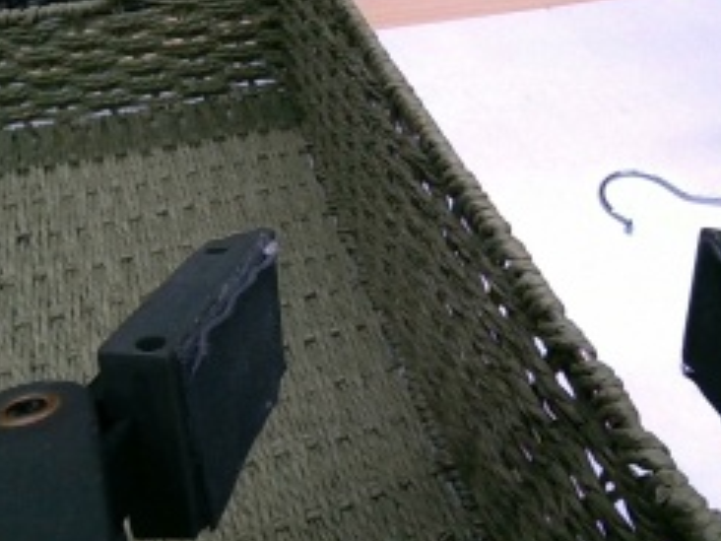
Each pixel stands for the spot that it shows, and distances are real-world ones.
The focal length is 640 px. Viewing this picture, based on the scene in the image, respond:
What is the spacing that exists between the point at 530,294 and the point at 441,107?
27.9 cm

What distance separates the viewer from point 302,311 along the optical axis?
287mm

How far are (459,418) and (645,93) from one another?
31.2 cm

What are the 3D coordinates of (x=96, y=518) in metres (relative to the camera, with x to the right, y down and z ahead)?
(-0.023, 0.022, 0.059)

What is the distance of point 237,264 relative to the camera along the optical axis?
0.096 m

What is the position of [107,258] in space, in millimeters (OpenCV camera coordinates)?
(-114, -5, 311)

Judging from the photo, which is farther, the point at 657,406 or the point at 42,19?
the point at 42,19

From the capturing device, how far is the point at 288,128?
380 mm

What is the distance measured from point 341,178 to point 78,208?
0.133 metres

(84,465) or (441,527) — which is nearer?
(84,465)

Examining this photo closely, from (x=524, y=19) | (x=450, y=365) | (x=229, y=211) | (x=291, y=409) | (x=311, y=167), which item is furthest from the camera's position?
(x=524, y=19)

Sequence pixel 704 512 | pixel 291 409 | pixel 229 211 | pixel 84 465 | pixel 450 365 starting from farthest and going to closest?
pixel 229 211, pixel 291 409, pixel 450 365, pixel 704 512, pixel 84 465

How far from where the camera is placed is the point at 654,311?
29.1 centimetres

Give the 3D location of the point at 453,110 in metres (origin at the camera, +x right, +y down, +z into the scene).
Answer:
(0.059, -0.100, 0.401)

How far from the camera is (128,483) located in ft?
0.253

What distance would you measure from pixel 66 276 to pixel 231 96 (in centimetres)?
14.8

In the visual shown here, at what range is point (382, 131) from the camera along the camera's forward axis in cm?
22.1

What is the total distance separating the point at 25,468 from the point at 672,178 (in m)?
0.370

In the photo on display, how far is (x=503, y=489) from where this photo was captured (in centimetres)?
18.3

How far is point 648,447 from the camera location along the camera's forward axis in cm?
11.6

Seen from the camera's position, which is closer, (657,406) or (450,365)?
(450,365)

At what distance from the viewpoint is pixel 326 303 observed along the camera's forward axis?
0.949 feet

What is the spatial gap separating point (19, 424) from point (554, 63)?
438 millimetres
